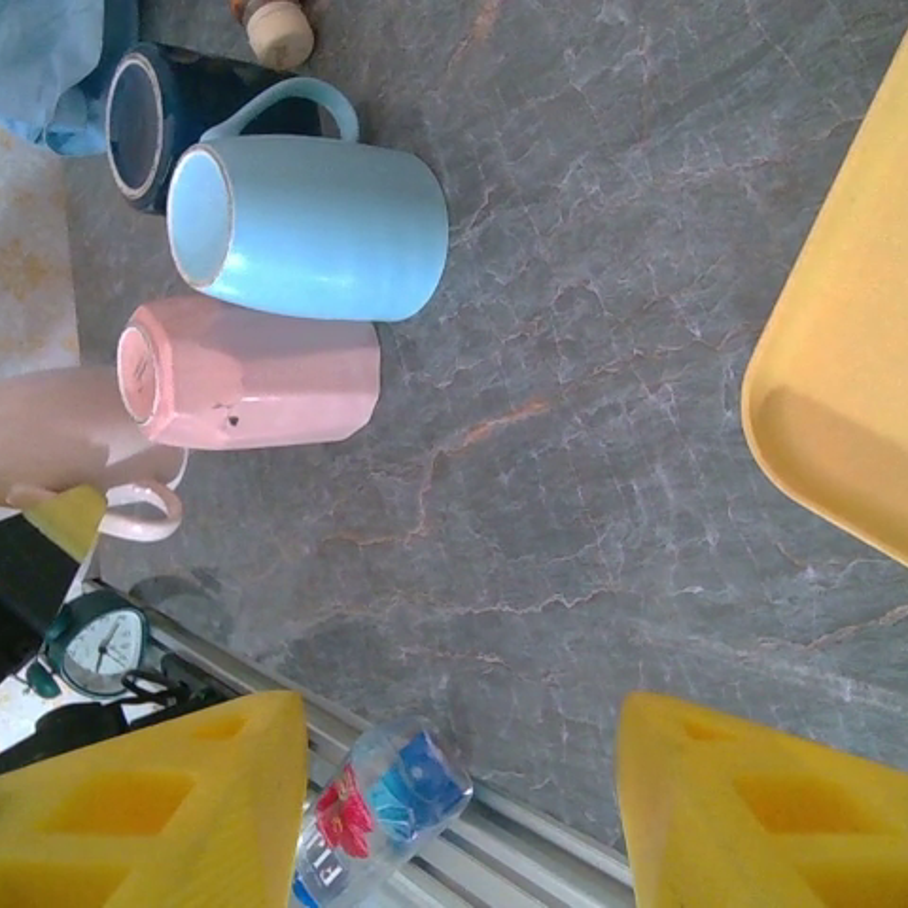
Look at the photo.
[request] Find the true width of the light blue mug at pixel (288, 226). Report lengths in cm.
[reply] 11.9
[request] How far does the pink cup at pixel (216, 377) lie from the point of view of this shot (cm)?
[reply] 33.1
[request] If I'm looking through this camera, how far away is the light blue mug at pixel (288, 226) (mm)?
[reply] 292
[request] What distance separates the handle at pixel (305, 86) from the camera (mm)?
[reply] 350
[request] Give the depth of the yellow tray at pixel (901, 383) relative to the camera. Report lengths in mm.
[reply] 217
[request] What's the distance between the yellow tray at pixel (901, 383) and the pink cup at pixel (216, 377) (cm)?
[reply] 26.6
